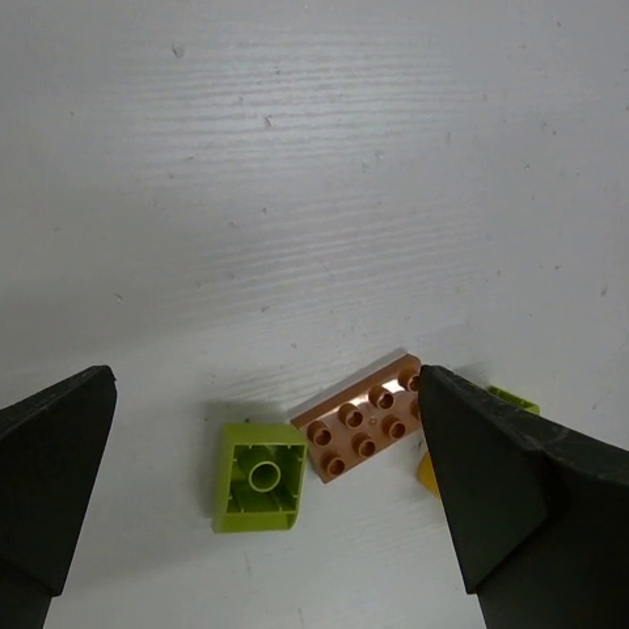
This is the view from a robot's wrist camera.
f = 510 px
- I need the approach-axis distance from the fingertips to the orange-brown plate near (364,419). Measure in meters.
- Looks like 0.025 meters.
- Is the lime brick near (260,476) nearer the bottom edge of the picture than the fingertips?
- Yep.
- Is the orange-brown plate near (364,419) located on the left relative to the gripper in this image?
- nope
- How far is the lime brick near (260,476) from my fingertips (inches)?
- The fingertips are 3.0 inches from the lime brick near (260,476).
